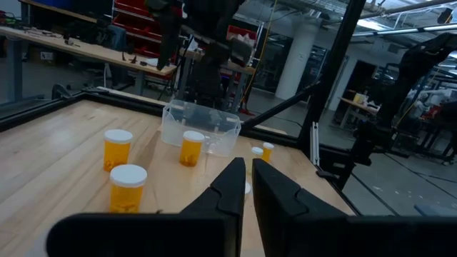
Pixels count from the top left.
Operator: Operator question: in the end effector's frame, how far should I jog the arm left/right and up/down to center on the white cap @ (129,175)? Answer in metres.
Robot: 0.139 m to the left / 0.097 m down.
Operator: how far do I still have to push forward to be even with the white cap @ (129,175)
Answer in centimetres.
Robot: 16.0 cm.
